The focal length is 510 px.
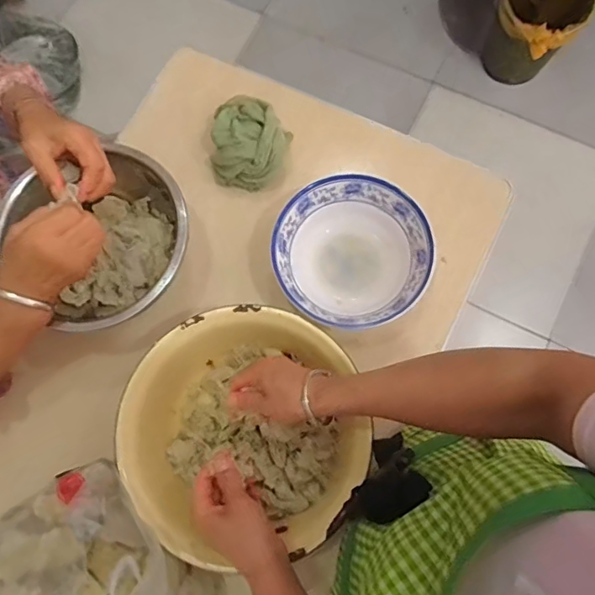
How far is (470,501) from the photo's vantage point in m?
0.316

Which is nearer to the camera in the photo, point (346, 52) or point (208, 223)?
point (208, 223)

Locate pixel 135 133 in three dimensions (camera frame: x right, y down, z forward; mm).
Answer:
(-237, -241, 746)

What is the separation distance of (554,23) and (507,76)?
0.615 ft

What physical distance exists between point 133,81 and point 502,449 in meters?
1.734

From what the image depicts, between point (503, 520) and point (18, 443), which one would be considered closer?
point (503, 520)

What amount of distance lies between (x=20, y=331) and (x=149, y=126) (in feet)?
1.176

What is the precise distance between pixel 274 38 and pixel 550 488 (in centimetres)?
170.3

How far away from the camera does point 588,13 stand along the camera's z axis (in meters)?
1.298

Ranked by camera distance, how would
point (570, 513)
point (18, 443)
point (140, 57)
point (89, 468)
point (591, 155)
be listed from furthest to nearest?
point (140, 57), point (591, 155), point (18, 443), point (89, 468), point (570, 513)

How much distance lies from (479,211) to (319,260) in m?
0.253

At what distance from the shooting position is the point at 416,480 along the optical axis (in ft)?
1.456

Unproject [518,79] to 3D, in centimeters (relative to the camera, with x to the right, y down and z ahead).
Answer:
(65.9, -64.9, 151.5)

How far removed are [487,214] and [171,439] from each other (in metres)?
0.533

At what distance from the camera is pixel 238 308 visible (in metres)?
0.587

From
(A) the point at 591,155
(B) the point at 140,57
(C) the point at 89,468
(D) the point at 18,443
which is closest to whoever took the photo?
(C) the point at 89,468

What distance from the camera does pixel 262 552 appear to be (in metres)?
0.449

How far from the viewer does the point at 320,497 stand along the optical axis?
0.583 metres

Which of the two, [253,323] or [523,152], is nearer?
[253,323]

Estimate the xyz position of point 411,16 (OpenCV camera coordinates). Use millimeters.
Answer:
(384, -947, 1715)

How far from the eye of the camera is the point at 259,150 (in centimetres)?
67.5

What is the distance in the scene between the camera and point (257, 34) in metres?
1.683

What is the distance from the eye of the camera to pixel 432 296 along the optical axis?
0.677 meters
